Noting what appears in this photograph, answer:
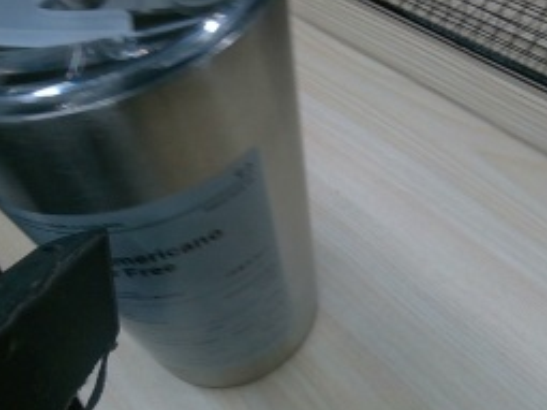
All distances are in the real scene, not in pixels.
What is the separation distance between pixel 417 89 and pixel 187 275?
23.4 centimetres

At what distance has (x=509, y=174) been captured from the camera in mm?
257

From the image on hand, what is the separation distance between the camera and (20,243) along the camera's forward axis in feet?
0.89

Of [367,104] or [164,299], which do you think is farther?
[367,104]

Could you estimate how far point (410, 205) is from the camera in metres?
0.25

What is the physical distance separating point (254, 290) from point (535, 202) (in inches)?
6.98

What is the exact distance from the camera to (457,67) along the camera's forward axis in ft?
1.03

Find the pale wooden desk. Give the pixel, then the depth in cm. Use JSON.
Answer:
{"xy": [445, 235], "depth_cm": 24.0}

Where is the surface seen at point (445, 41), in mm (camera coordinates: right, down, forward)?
(125, -118, 333)

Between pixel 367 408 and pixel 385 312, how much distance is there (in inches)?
1.78

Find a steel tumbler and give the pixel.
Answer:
[157,189]

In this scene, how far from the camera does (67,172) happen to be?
0.311ft

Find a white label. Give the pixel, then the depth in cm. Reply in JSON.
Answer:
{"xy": [189, 277], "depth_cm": 13.3}

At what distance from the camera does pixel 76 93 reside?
3.27 inches

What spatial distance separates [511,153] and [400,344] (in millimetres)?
137

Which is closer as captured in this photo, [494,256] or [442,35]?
[494,256]

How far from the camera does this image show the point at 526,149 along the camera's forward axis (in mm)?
267

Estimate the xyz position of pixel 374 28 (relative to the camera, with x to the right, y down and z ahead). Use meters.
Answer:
(0.077, -0.133, 0.352)

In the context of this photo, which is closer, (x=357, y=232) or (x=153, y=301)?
(x=153, y=301)

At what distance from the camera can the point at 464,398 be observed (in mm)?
192

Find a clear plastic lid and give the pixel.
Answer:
(61, 9)
